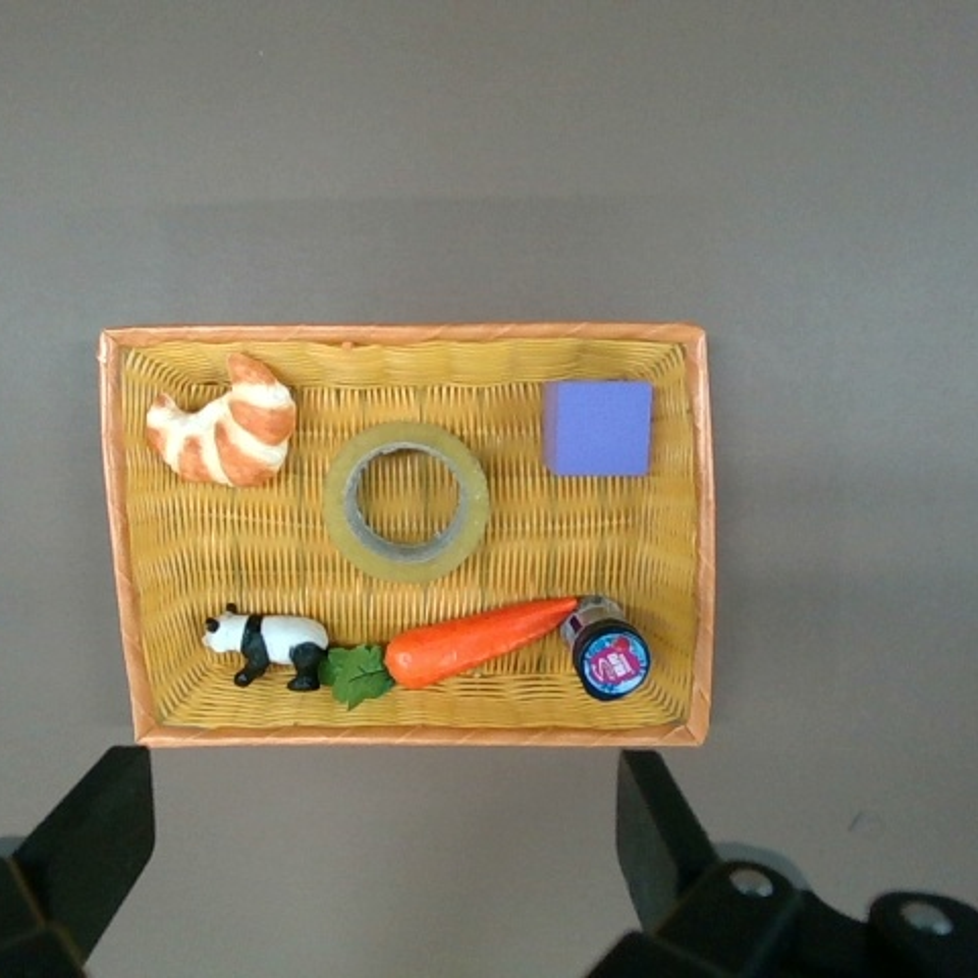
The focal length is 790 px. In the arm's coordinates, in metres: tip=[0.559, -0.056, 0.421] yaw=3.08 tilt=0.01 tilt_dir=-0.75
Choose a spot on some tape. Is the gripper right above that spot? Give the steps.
Tape: at (394, 561)
Where the gripper would land: (425, 535)
Gap right in the image ≈ -0.020 m
Gap up in the image ≈ -0.010 m
Image right, in the arm's axes = (cos(yaw), sin(yaw)) = (cos(3.08), sin(3.08)) = (-0.998, 0.062)
Image up, in the arm's axes = (-sin(yaw), cos(yaw)) = (-0.062, -0.998)
Move = gap right × image right + gap up × image up = -0.020 × (-0.998, 0.062) + (-0.010) × (-0.062, -0.998) = (0.021, 0.009) m
Goal = tip + move = (0.559, -0.056) + (0.021, 0.009) = (0.580, -0.047) m
Length of the move = √(0.021² + 0.009²) = 0.023 m
Lined up (within 0.02 m)? 0.023 ≥ 0.02, so no
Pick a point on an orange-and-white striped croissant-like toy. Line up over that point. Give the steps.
Orange-and-white striped croissant-like toy: at (231, 443)
Where the gripper would land: (425, 535)
Gap right in the image ≈ -0.127 m
Gap up in the image ≈ 0.071 m
Image right, in the arm's axes = (cos(yaw), sin(yaw)) = (cos(3.08), sin(3.08)) = (-0.998, 0.062)
Image up, in the arm's axes = (-sin(yaw), cos(yaw)) = (-0.062, -0.998)
Move = gap right × image right + gap up × image up = -0.127 × (-0.998, 0.062) + 0.071 × (-0.062, -0.998) = (0.122, -0.079) m
Goal = tip + move = (0.559, -0.056) + (0.122, -0.079) = (0.681, -0.135) m
Length of the move = √(0.122² + (-0.079)²) = 0.145 m
Lined up already (within 0.02 m)? 0.145 ≥ 0.02, so no
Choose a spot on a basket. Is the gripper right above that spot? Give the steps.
Basket: at (198, 549)
Where the gripper would land: (425, 535)
Gap right in the image ≈ -0.167 m
Gap up in the image ≈ -0.007 m
Image right, in the arm's axes = (cos(yaw), sin(yaw)) = (cos(3.08), sin(3.08)) = (-0.998, 0.062)
Image up, in the arm's axes = (-sin(yaw), cos(yaw)) = (-0.062, -0.998)
Move = gap right × image right + gap up × image up = -0.167 × (-0.998, 0.062) + (-0.007) × (-0.062, -0.998) = (0.167, -0.003) m
Goal = tip + move = (0.559, -0.056) + (0.167, -0.003) = (0.726, -0.059) m
Length of the move = √(0.167² + (-0.003)²) = 0.167 m
Lined up (within 0.02 m)? 0.167 ≥ 0.02, so no
